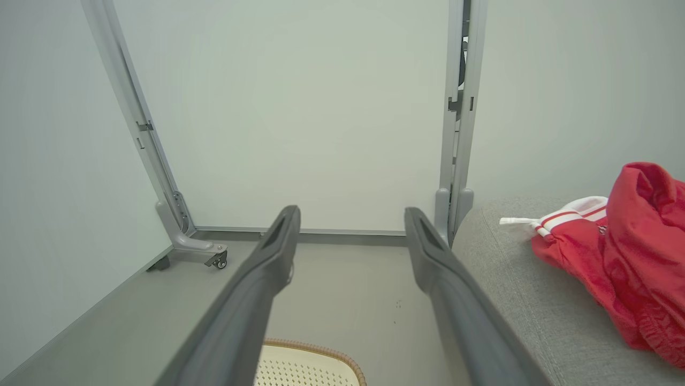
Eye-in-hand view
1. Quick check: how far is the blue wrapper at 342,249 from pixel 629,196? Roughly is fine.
I don't see any blue wrapper in this image.
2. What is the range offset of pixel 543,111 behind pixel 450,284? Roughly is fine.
My estimate is 0.59 metres.
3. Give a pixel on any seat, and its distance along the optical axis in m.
514,300, 0.31 metres
